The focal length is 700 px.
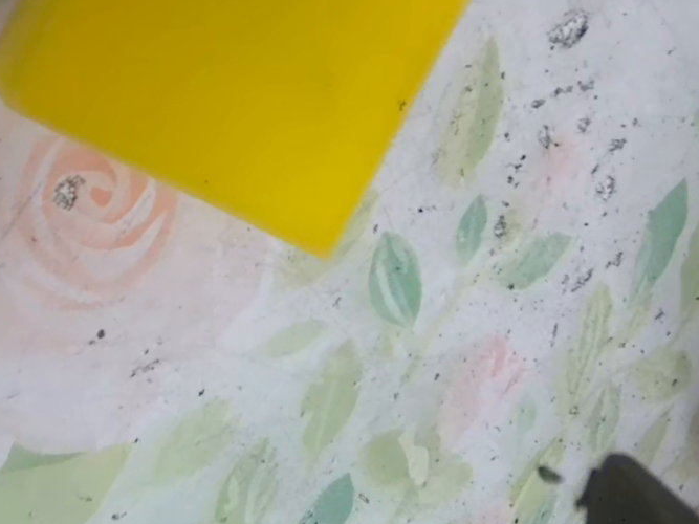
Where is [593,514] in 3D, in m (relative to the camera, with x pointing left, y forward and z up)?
(-0.032, 0.111, -0.030)

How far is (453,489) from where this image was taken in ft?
0.989

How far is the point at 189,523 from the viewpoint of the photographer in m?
0.220

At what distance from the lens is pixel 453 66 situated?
207 millimetres

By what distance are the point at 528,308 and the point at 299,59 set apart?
0.169m

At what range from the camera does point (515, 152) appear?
241 mm

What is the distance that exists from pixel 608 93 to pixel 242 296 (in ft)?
0.493

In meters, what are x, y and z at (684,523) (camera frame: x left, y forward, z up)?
(-0.036, 0.093, -0.026)

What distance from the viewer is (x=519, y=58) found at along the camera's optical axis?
223 mm

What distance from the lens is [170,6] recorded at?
0.117 metres

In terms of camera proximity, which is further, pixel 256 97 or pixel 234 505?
pixel 234 505

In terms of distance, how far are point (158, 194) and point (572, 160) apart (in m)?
0.158

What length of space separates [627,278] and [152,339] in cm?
21.2

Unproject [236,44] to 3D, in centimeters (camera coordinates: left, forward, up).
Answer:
(2.2, 12.9, 3.9)

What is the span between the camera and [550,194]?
0.263m

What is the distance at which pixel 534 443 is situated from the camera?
325 millimetres

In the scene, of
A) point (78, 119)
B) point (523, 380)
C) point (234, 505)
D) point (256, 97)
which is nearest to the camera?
point (78, 119)

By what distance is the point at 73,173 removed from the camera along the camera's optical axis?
0.490ft

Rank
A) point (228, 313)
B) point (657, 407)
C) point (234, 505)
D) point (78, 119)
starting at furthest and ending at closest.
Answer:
point (657, 407) → point (234, 505) → point (228, 313) → point (78, 119)

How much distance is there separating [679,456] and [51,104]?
397mm

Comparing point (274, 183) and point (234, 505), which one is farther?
point (234, 505)

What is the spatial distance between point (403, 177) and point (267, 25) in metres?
0.090

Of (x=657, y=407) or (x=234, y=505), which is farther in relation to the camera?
(x=657, y=407)
